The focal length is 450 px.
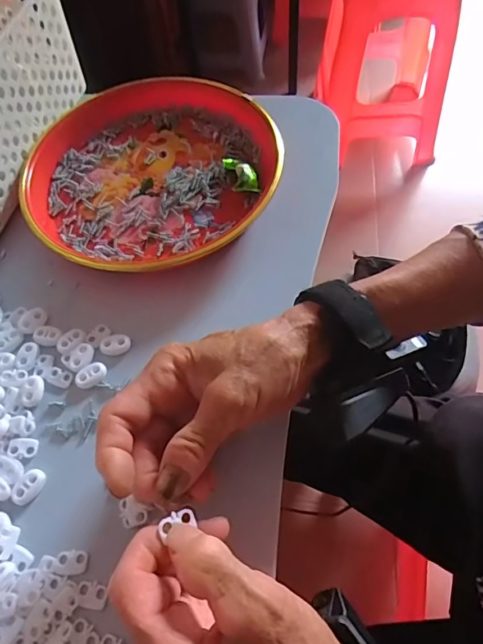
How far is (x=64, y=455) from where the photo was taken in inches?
11.56

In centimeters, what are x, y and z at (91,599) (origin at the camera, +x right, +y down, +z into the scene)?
(-8.3, 15.4, 24.9)

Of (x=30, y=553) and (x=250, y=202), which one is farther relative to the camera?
(x=250, y=202)

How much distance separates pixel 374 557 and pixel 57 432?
0.812 meters

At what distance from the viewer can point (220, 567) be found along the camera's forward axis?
18.7 centimetres

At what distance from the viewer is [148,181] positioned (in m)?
0.406

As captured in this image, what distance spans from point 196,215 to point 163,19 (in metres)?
1.767

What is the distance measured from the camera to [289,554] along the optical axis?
0.893 m

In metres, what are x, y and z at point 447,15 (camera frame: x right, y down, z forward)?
(0.521, -0.774, 1.134)

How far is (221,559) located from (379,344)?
136 mm

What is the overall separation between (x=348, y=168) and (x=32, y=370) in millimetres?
1261

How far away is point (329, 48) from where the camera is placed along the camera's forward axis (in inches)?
58.25

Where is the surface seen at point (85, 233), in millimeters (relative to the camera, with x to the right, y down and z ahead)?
(-132, -75, 381)

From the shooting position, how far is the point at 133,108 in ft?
1.454

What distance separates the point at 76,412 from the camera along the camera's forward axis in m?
0.306

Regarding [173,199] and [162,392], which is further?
[173,199]

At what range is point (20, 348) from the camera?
12.99 inches

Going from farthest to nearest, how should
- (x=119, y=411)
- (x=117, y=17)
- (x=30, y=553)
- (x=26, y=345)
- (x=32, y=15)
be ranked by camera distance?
(x=117, y=17) > (x=32, y=15) > (x=26, y=345) > (x=30, y=553) > (x=119, y=411)

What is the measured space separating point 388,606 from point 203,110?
902 mm

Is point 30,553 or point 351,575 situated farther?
point 351,575

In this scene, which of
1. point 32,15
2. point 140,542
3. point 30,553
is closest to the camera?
point 140,542

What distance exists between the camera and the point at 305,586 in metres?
0.863

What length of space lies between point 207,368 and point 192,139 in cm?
27.5
